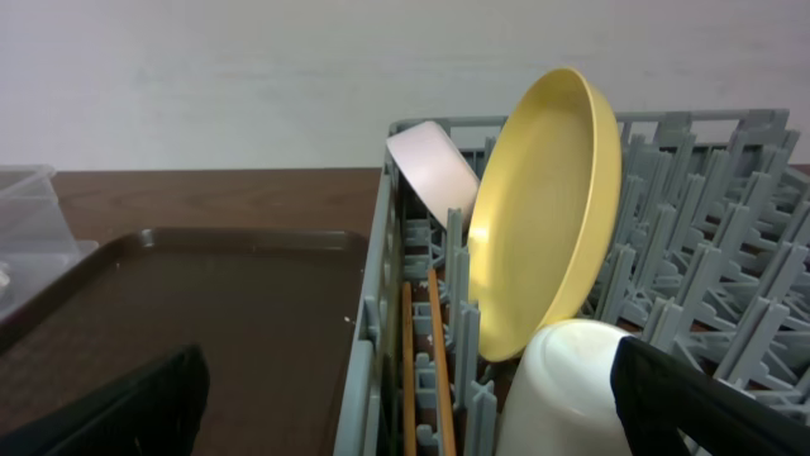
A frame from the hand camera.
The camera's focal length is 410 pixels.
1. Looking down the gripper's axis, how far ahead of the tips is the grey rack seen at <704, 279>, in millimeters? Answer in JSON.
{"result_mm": 160}
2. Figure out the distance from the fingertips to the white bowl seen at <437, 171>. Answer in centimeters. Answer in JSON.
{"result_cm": 26.5}
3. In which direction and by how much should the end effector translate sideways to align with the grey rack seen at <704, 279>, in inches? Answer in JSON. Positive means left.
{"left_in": -7.9}
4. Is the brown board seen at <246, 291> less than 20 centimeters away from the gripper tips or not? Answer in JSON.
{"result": false}
